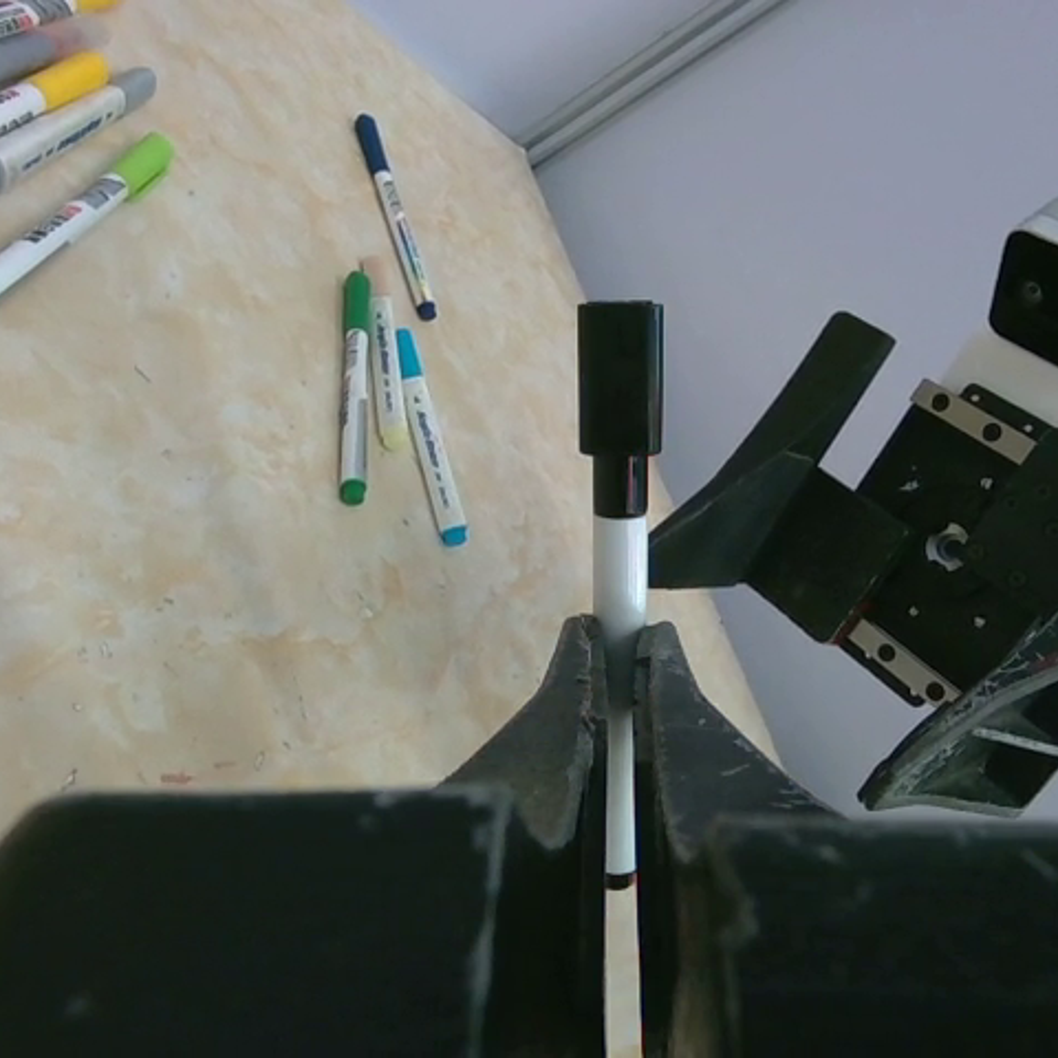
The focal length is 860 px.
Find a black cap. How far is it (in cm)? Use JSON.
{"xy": [618, 331], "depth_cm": 12.9}
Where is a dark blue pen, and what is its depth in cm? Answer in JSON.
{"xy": [369, 133], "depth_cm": 52.2}
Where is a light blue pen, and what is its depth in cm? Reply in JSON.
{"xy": [450, 523], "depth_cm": 41.9}
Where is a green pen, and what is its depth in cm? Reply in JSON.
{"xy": [358, 287], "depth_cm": 43.3}
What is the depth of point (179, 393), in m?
0.310
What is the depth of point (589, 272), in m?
0.860
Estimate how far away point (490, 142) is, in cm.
75.1
